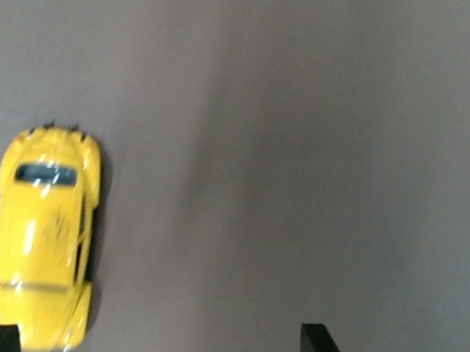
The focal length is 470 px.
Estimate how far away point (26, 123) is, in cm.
23.8
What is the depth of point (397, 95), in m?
0.266
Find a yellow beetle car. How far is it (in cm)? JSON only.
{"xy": [39, 291], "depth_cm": 20.7}
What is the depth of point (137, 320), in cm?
24.8
